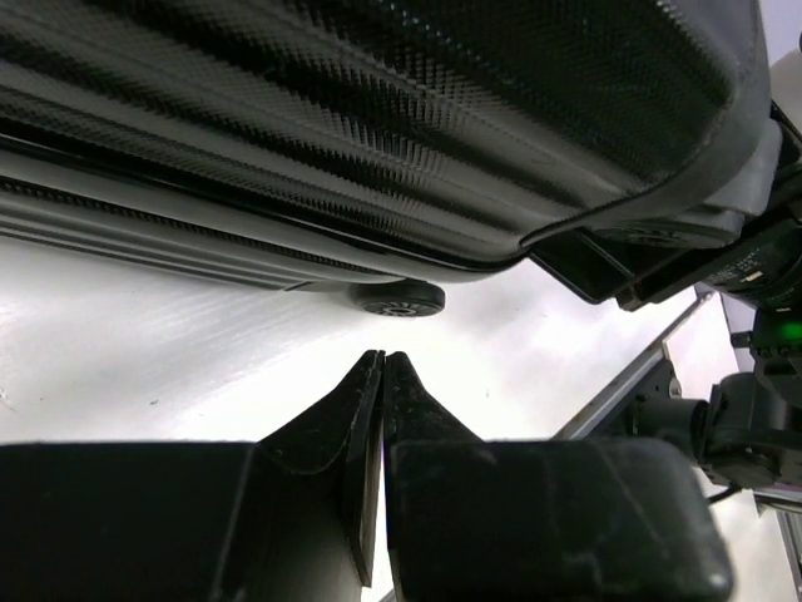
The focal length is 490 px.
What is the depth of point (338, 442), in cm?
8.2
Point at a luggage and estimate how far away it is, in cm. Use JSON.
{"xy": [385, 147], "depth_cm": 9.2}
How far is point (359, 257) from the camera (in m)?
0.144
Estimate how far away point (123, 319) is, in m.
0.225
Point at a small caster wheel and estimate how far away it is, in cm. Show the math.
Pixel: (407, 297)
Endpoints: (351, 298), (445, 298)
Span in the image = 445 - 351 = 94 px
Real span ≈ 5.6 cm
Distance from the camera = focal length * real span / span in the image = 490 * 5.6 / 94 = 29.2 cm
